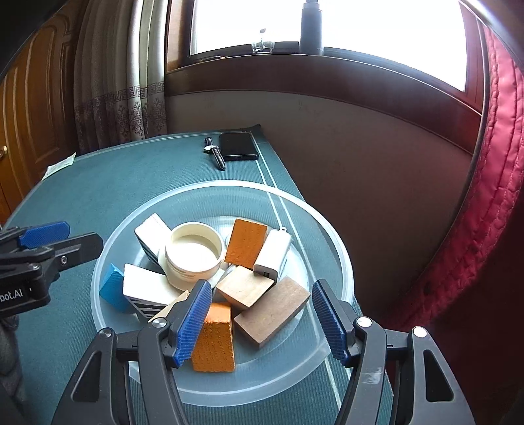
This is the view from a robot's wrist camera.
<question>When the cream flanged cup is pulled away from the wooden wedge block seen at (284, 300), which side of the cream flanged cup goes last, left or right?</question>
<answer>right</answer>
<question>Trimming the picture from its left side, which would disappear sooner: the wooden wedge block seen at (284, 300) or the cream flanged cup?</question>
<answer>the cream flanged cup</answer>
